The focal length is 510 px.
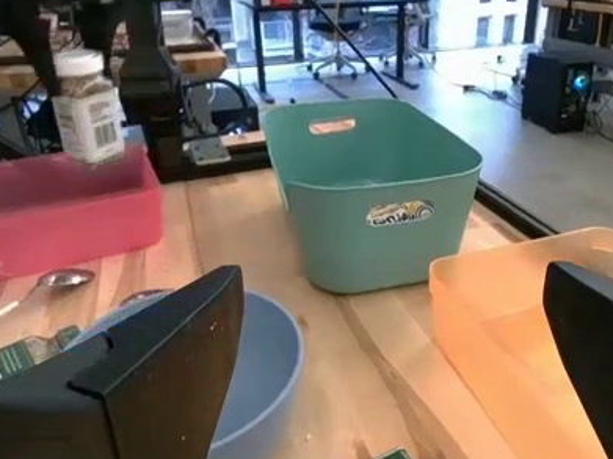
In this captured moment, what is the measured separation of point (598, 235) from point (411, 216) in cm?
15.5

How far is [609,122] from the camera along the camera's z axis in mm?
3377

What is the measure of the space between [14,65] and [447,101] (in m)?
3.48

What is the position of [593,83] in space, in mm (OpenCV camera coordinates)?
(2003, -1016, 3336)

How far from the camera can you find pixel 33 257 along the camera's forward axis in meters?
0.53

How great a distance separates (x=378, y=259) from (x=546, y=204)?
2374mm

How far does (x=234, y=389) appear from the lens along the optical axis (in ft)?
1.23

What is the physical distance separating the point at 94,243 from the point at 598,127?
3717 millimetres

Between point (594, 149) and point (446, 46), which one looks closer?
point (594, 149)

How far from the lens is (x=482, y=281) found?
405mm

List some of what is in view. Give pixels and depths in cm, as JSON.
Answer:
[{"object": "jar", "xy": [90, 107], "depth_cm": 49.9}]

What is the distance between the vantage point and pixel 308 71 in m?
5.16

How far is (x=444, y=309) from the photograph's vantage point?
1.242 feet

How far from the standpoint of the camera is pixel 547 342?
16.06 inches

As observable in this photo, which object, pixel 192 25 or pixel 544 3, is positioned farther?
pixel 544 3

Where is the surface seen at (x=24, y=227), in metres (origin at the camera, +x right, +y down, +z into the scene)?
(-0.268, -0.002, 0.516)

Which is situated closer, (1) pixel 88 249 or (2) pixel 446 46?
(1) pixel 88 249

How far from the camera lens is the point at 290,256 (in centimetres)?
55.7
